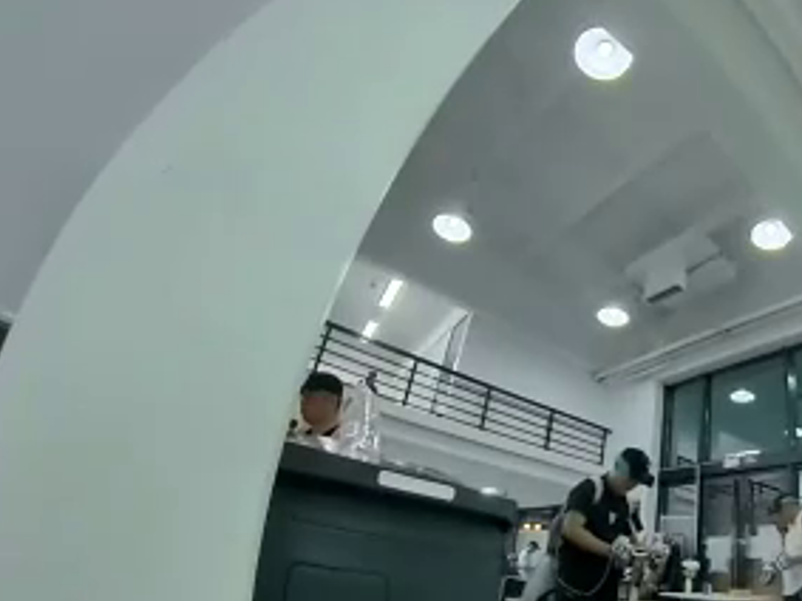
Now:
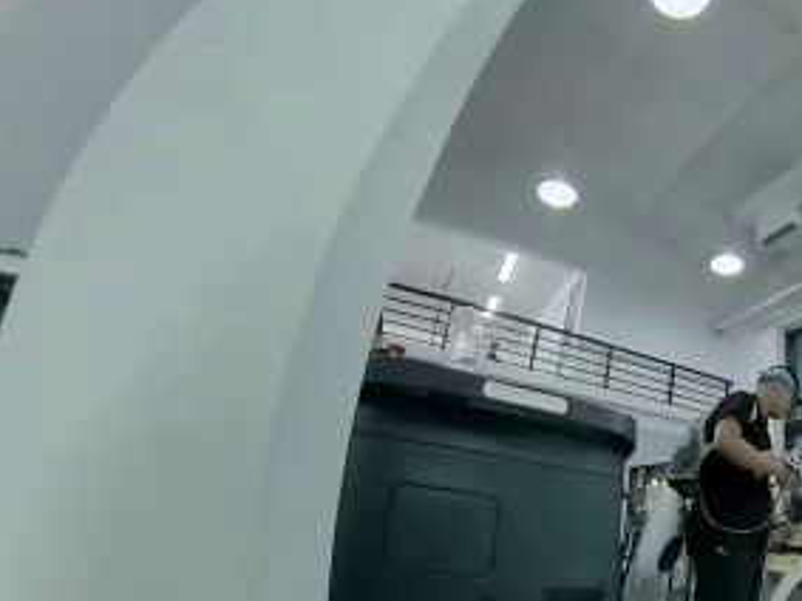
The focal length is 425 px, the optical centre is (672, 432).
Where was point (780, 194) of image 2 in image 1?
[669, 256]
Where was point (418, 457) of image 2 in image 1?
[314, 538]
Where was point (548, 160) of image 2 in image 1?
[448, 193]
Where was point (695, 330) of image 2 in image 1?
[577, 376]
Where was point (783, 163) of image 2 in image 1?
[675, 227]
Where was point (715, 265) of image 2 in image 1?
[601, 316]
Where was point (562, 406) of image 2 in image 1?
[450, 494]
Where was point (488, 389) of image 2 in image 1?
[382, 478]
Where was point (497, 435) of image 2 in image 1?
[389, 516]
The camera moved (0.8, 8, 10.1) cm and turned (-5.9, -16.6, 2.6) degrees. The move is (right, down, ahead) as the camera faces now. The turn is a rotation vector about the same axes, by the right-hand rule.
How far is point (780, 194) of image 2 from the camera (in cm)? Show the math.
In image 1: (669, 256)
Lens distortion: too large to triangulate
Estimated depth ≈ 510.6 cm
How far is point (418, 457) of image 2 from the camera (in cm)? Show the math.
In image 1: (314, 538)
Lens distortion: too large to triangulate
Estimated depth ≈ 55.4 cm
